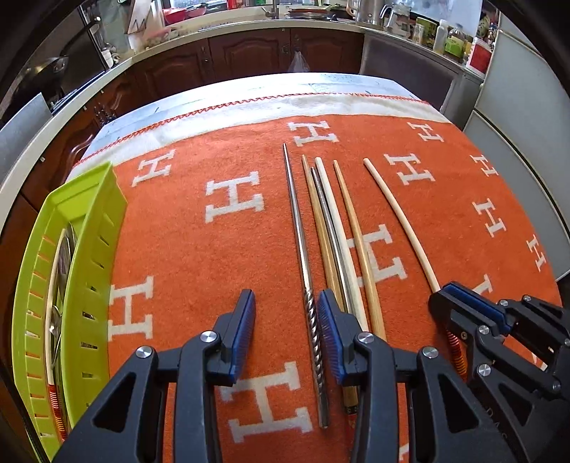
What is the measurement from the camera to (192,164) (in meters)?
0.183

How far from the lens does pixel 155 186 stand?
0.171 metres

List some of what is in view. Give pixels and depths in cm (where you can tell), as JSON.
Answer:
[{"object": "orange cloth", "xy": [199, 264], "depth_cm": 13.3}, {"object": "lime-green slotted basket", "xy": [89, 249]}, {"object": "metal chopstick", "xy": [298, 231], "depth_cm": 14.2}, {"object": "white fridge", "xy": [516, 106]}]

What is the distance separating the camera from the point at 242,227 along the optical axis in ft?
0.481

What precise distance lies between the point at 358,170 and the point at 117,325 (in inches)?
8.79

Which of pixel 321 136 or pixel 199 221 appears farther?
pixel 321 136

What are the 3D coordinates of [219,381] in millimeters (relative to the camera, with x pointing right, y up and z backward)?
(-23, -51, -65)

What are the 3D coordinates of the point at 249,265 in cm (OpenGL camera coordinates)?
(-2.1, -1.5, -13.3)

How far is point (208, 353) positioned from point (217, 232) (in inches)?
3.52

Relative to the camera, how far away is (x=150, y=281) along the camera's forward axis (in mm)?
127

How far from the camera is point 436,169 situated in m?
0.181

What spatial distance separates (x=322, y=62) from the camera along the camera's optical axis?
76.0cm

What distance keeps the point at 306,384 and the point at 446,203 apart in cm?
18.5

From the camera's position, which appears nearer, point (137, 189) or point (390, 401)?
point (390, 401)

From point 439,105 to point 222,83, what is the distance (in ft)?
2.198

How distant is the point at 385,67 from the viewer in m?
0.632

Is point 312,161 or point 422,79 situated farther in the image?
point 422,79

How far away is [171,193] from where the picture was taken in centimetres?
16.6
